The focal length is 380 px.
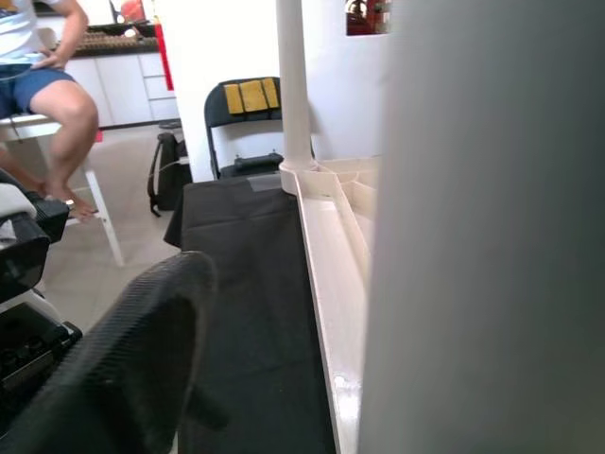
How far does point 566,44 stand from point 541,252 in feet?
0.084

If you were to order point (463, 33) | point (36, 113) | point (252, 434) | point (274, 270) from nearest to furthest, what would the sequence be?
point (463, 33) < point (252, 434) < point (274, 270) < point (36, 113)

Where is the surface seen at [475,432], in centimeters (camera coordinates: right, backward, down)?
(2.8, -6.0, 3.3)

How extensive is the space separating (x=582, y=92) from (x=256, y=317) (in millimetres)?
268

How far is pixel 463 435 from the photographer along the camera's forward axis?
61 millimetres

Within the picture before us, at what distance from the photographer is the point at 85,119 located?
3.316ft

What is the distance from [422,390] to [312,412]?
17.8cm

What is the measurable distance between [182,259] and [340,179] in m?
0.389

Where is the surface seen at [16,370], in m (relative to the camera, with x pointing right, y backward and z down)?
(-0.117, -0.155, 0.060)

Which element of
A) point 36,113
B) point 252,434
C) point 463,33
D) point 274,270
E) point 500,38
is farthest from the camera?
point 36,113

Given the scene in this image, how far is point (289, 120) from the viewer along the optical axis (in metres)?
0.516

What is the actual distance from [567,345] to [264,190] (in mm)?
473

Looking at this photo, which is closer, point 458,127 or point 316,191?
point 458,127

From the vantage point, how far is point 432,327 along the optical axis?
61 mm

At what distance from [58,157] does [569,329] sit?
1220 mm

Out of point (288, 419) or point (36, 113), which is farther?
point (36, 113)

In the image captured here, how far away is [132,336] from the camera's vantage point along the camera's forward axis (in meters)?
0.062

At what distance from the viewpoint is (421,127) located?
59 millimetres

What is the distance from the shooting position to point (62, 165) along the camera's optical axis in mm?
1044

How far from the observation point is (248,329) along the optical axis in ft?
0.913

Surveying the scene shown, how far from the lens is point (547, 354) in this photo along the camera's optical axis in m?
0.053

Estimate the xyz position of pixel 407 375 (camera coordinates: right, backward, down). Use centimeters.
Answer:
(1.8, -6.6, 2.6)

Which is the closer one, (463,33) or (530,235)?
(530,235)
